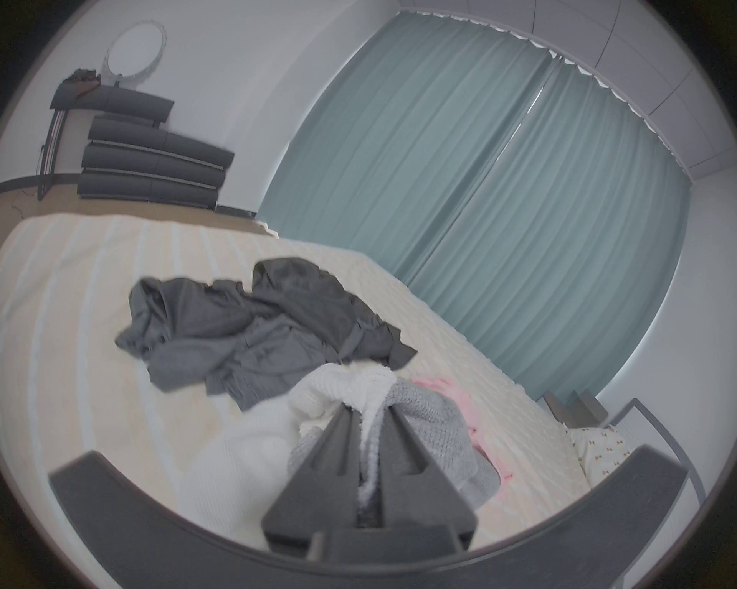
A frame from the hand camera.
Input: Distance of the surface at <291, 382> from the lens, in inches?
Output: Roughly 9.8 in
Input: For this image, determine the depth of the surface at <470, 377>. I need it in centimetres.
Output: Roughly 59.7 cm
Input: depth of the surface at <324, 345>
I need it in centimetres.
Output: Roughly 29.1 cm
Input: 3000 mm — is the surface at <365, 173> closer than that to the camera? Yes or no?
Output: Yes
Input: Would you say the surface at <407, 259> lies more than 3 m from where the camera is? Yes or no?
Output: No
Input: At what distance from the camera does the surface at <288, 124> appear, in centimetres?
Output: Roughly 138.0 cm
